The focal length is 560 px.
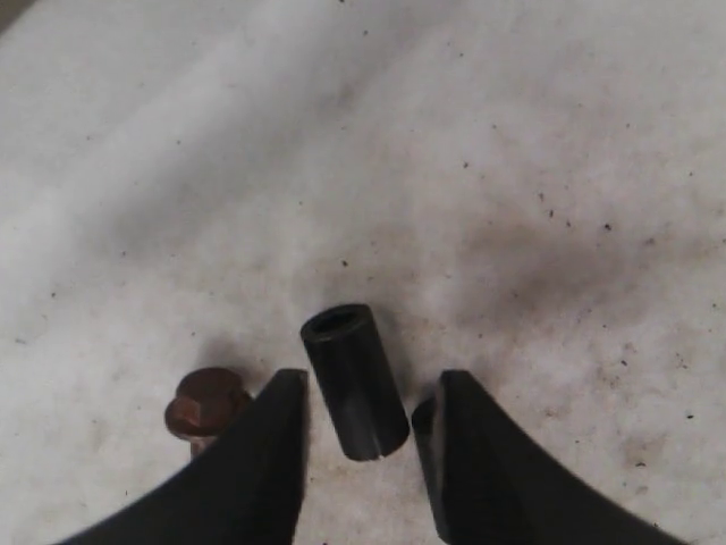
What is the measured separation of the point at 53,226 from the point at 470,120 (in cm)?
9.9

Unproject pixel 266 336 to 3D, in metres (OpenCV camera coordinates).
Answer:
(-0.025, 0.022, 0.141)

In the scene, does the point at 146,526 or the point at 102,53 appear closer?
the point at 146,526

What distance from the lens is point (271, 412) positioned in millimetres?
93

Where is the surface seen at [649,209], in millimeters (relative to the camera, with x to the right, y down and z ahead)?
(71, -10, 140)

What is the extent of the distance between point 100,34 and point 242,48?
0.097ft

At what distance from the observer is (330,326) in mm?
134

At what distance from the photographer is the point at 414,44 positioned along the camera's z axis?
0.411ft

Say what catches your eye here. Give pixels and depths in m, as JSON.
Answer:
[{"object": "loose copper bolt", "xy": [205, 405], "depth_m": 0.128}, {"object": "white bench cover", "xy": [511, 170], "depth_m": 0.135}, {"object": "black sleeve", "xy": [354, 380], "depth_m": 0.129}]

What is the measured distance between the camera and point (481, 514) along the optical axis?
0.078 metres

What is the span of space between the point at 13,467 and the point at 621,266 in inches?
6.45

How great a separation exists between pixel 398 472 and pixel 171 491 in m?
0.095

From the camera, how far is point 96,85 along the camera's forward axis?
12.3 centimetres

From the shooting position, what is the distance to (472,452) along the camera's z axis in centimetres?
8.5

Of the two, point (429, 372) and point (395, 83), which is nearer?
point (395, 83)

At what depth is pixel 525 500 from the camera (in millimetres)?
69

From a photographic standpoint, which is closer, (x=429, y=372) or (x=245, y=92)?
(x=245, y=92)

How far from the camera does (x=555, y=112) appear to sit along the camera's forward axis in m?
0.132
